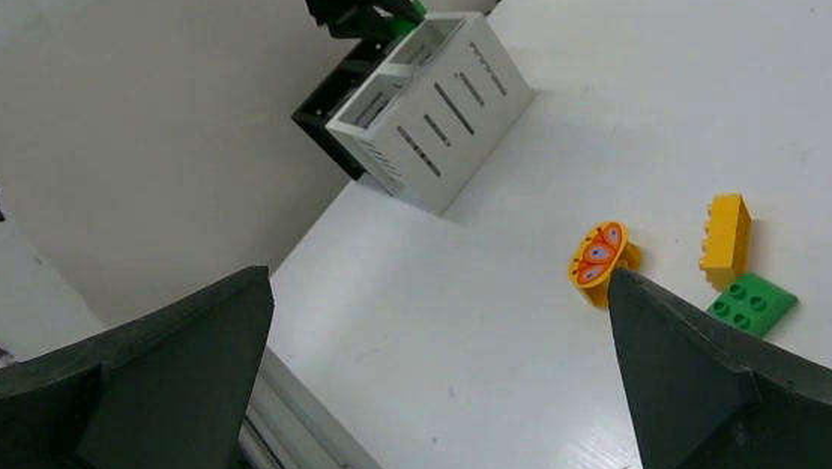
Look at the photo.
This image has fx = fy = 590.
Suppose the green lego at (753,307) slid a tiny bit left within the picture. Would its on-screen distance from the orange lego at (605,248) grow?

no

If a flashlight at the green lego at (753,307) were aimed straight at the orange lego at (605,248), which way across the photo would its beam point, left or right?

left

